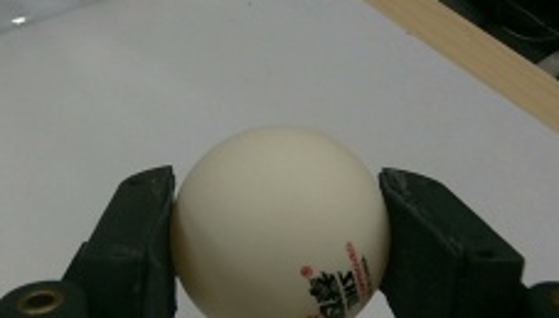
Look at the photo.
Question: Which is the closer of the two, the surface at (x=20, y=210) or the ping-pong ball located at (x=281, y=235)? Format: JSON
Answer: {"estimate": "ping-pong ball located at (x=281, y=235)"}

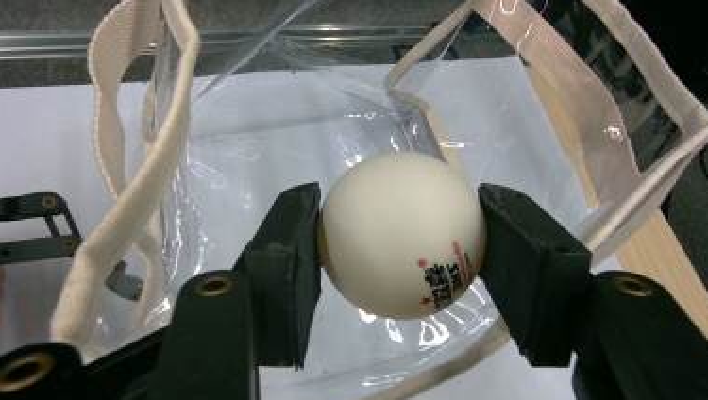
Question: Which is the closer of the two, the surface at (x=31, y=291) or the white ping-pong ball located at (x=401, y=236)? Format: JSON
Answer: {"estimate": "white ping-pong ball located at (x=401, y=236)"}

